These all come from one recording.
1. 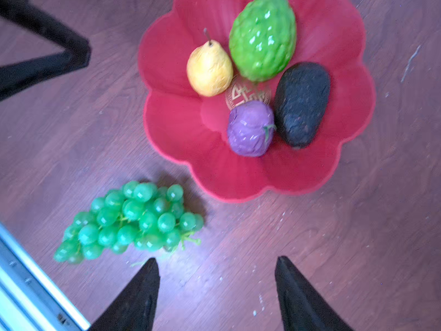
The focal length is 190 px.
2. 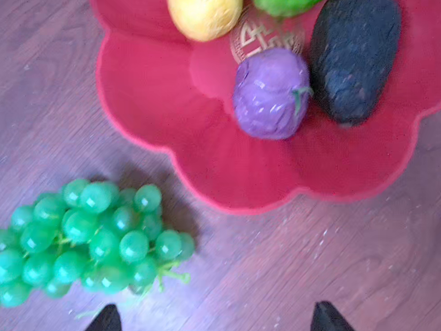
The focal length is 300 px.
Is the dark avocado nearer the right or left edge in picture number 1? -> Right
